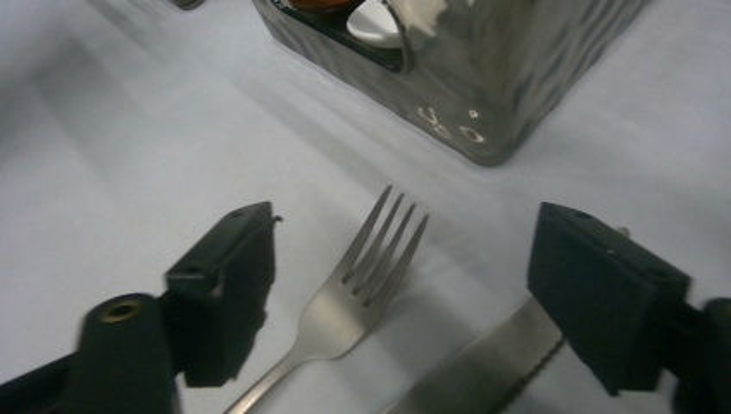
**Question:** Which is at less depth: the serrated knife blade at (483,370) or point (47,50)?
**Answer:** The serrated knife blade at (483,370)

